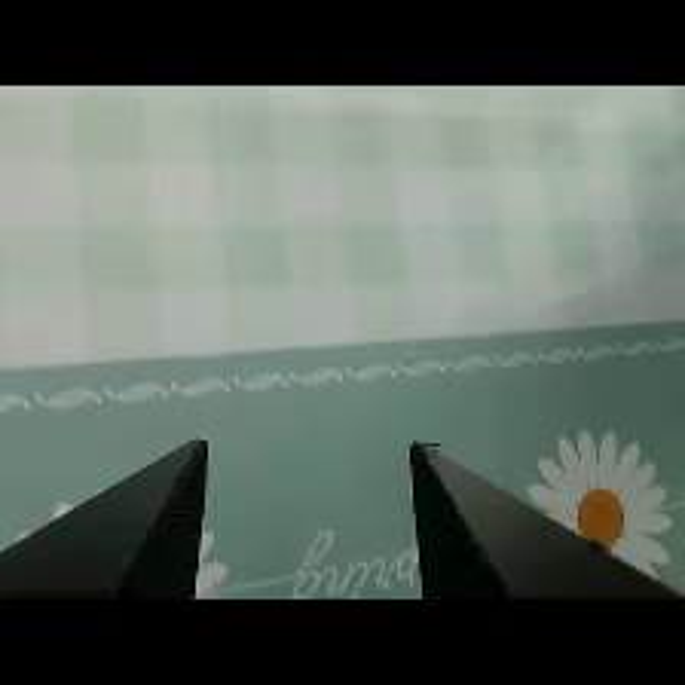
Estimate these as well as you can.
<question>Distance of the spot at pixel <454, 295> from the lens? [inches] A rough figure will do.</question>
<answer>19 in.</answer>
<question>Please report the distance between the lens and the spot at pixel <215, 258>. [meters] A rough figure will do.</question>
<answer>0.42 m.</answer>
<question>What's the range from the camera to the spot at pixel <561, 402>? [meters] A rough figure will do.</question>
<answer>0.49 m.</answer>
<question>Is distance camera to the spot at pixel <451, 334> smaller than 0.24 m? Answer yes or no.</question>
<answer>No.</answer>
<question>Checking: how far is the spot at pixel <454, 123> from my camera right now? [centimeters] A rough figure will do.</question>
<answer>50 cm.</answer>
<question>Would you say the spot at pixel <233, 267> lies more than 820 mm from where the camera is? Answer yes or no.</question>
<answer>No.</answer>
